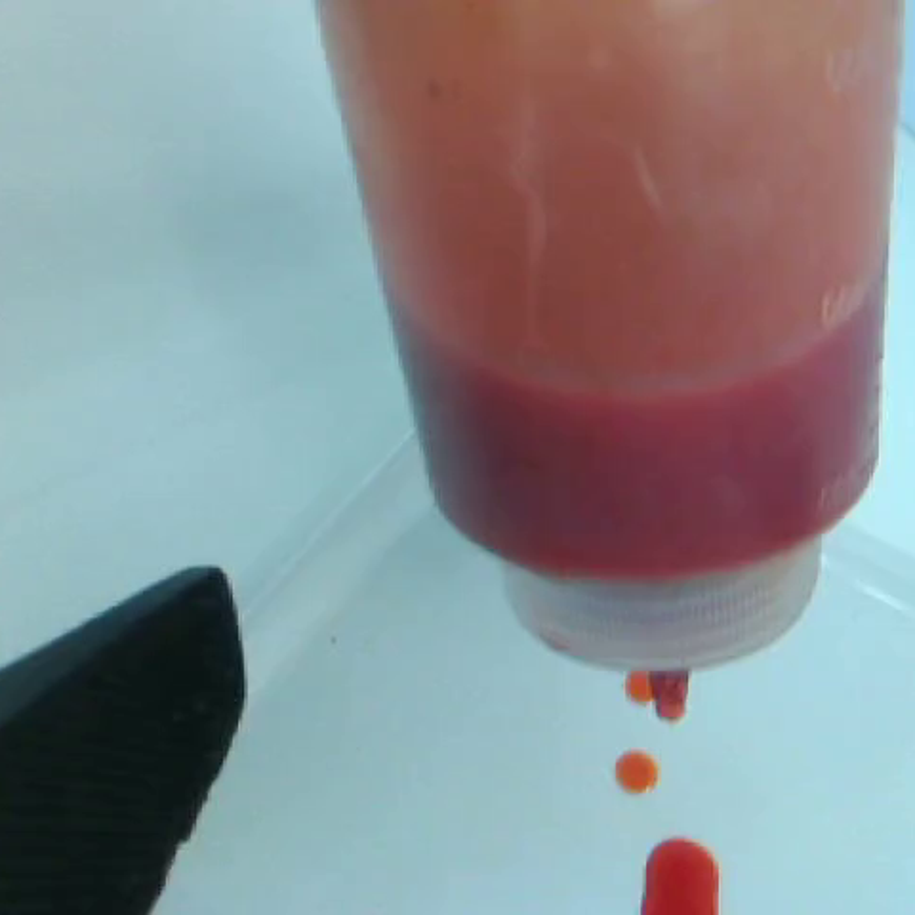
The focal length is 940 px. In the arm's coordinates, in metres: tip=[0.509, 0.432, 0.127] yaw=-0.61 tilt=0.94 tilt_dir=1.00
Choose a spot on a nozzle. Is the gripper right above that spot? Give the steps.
Nozzle: at (658, 692)
Going straight down, the gripper lands at: (613, 861)
Offset right in the image ≈ 0.012 m
Offset up in the image ≈ 0.042 m
Image right, in the arm's axes = (cos(yaw), sin(yaw)) = (cos(-0.61), sin(-0.61)) = (0.820, -0.573)
Image up, in the arm's axes = (-sin(yaw), cos(yaw)) = (0.573, 0.820)
Move = offset right * image right + offset up * image up = 0.012 * (0.820, -0.573) + 0.042 * (0.573, 0.820) = (0.034, 0.028) m
Target = tip + move = (0.509, 0.432) + (0.034, 0.028) = (0.543, 0.460) m
Length of the move = sqrt(0.034^2 + 0.028^2) = 0.044 m
Lined up (within 0.02 m)? 0.044 >= 0.02, so no
